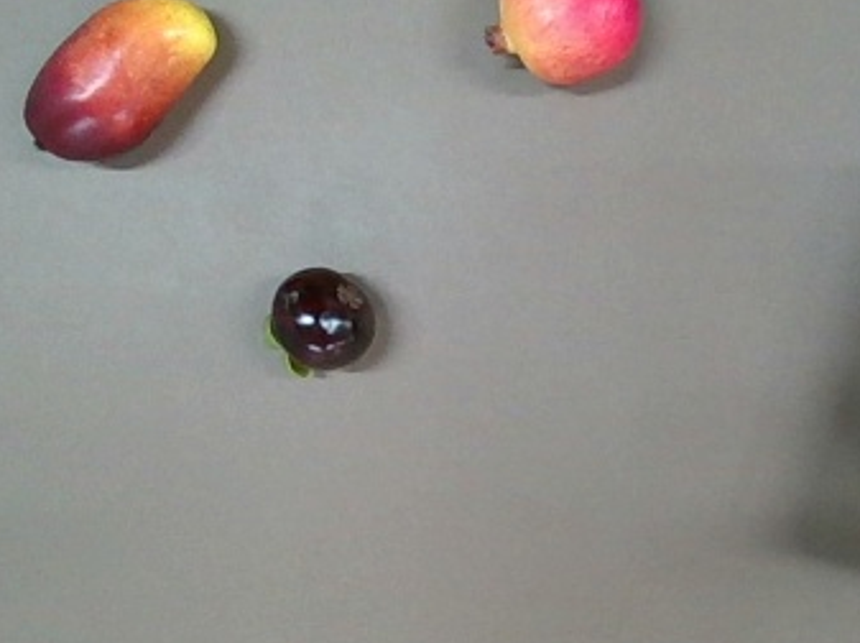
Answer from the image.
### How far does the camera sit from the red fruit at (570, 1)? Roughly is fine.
approximately 52 centimetres

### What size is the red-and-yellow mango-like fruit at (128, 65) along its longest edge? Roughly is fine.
approximately 12 centimetres

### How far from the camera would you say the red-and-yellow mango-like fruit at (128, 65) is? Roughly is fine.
approximately 55 centimetres

